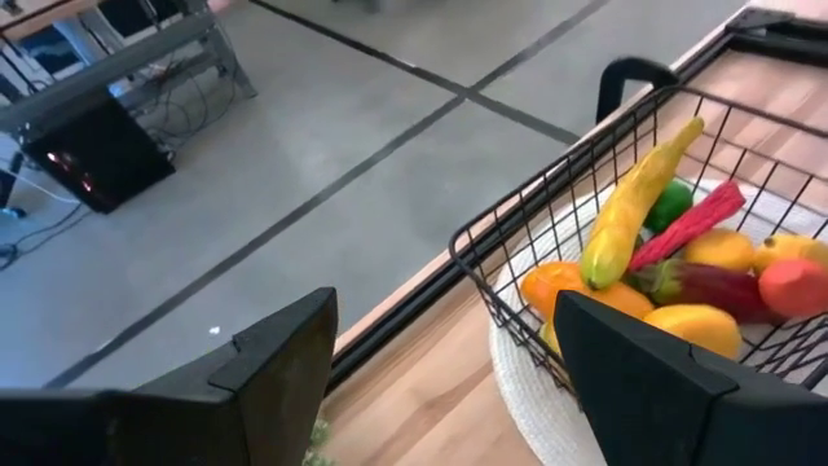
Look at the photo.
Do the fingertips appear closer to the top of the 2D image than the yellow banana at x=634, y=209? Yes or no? No.
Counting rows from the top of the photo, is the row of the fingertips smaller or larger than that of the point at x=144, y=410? The row number is smaller for the fingertips.
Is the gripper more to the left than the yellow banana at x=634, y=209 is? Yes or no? Yes.
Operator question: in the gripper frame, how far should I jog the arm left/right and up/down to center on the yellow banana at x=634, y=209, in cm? The in-plane displacement from the gripper axis to the yellow banana at x=634, y=209 amounts to 18.5 cm to the right and 4.9 cm down.
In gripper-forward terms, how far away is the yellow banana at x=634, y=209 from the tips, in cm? The fingertips would draw even with the yellow banana at x=634, y=209 after a forward move of 26.5 cm.
